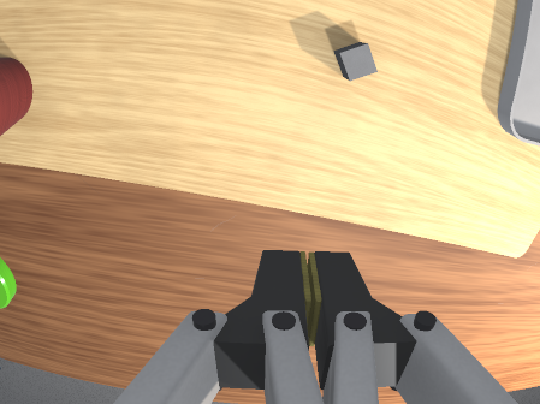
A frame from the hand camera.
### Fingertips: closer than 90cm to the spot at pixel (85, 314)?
yes

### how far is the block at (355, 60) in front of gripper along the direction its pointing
approximately 17cm

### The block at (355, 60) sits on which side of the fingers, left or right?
right

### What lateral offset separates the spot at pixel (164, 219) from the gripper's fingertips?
11cm to the left

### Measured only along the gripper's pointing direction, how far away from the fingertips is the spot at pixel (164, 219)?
approximately 19cm

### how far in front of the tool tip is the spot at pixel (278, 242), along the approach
approximately 20cm

